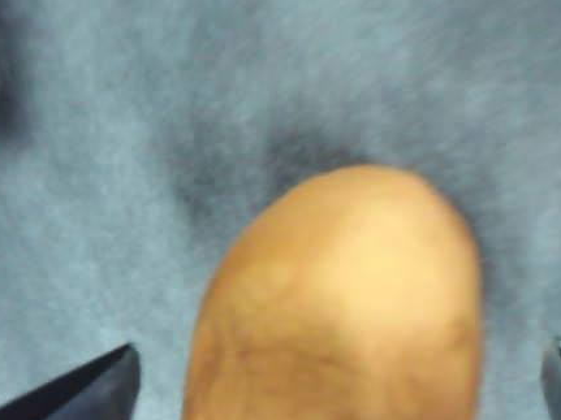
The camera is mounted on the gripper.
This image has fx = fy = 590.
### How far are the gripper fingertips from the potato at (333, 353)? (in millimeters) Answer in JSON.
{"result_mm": 31}

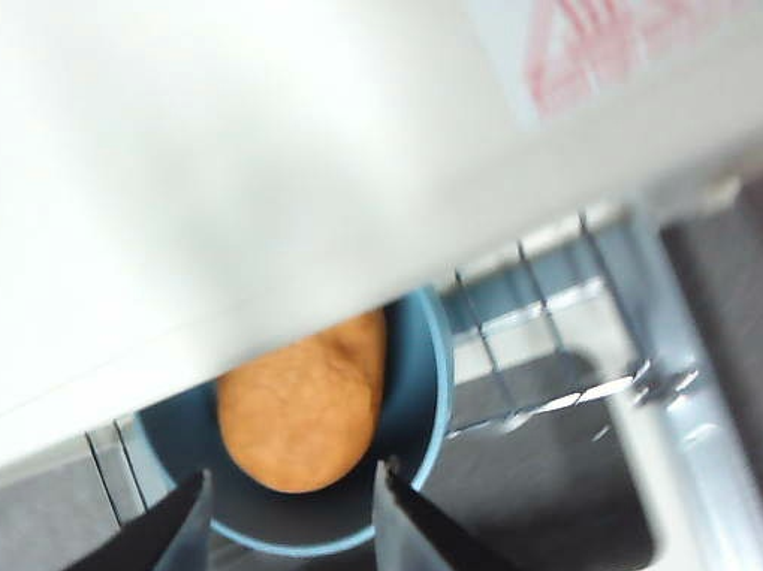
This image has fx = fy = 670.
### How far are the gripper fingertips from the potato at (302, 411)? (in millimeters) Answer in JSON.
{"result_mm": 86}

